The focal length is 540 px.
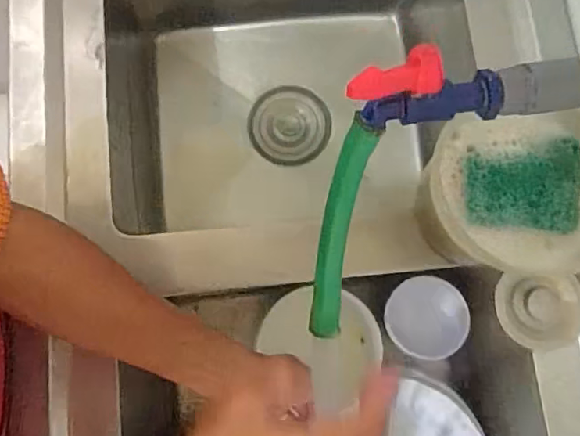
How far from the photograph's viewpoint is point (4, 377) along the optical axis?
0.493 meters

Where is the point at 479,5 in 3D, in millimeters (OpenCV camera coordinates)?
(233, -261, 654)

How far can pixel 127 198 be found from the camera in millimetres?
671

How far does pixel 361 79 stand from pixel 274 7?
1.832ft

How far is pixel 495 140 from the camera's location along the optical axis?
1.557 feet

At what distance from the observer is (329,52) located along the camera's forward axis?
79.2 centimetres

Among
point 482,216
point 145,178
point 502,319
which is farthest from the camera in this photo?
point 145,178

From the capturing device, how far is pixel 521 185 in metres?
0.459

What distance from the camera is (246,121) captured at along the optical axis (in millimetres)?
815

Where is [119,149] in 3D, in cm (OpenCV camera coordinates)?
(-22.3, -9.0, 68.8)

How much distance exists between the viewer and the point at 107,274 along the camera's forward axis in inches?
16.21

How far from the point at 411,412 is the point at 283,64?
516 mm

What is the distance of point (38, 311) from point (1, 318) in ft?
0.377

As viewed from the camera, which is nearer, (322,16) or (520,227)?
(520,227)

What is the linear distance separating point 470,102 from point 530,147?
7.23 inches

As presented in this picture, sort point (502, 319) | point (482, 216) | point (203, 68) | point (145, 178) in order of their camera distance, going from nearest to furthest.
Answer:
1. point (482, 216)
2. point (502, 319)
3. point (145, 178)
4. point (203, 68)

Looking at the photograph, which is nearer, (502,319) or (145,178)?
(502,319)

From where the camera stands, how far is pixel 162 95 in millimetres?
785

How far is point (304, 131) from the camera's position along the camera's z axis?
2.654ft

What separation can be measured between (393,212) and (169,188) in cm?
34.7

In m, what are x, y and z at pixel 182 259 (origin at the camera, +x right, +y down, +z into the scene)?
(-0.110, 0.041, 0.548)
